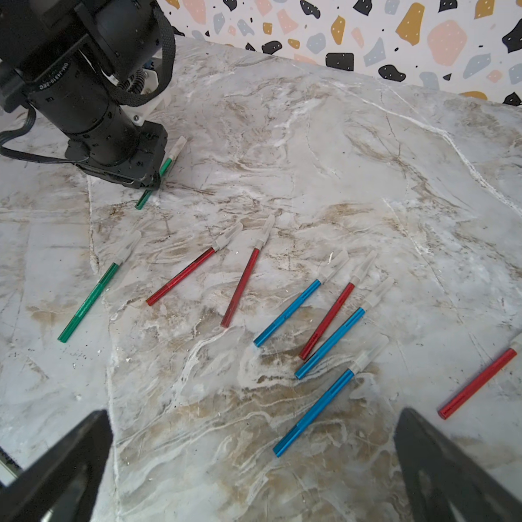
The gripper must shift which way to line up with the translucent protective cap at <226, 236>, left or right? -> Left.
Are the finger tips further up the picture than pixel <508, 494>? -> Yes.
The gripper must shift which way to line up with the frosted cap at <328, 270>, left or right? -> Right.
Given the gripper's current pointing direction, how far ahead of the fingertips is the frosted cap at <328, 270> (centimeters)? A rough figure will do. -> Approx. 22 centimeters.
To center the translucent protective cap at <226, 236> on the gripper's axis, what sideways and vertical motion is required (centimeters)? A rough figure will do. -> 4 centimeters to the left and 5 centimeters down.
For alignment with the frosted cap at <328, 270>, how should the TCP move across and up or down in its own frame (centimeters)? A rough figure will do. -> 8 centimeters to the right and 7 centimeters down.
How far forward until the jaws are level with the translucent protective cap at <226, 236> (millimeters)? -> Approx. 270 millimeters.
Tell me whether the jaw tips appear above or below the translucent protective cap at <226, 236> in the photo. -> Below.
